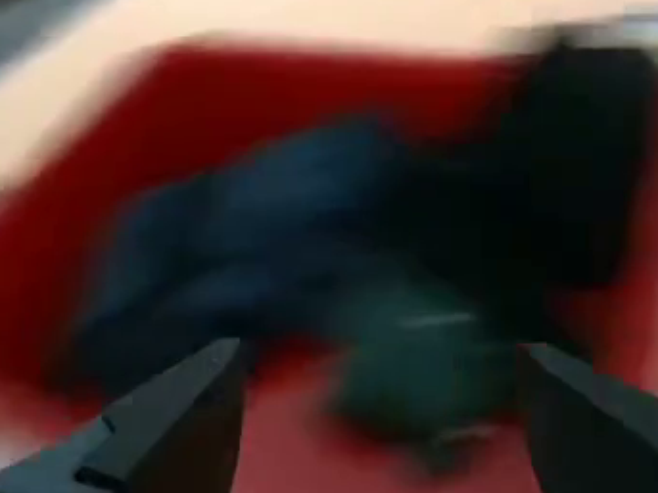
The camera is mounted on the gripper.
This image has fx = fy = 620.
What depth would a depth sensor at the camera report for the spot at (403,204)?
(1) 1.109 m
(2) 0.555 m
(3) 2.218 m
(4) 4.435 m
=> 2
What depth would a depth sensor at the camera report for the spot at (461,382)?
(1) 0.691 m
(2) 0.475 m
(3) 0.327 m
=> 2
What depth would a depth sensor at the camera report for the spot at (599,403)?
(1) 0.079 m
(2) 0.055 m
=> 1
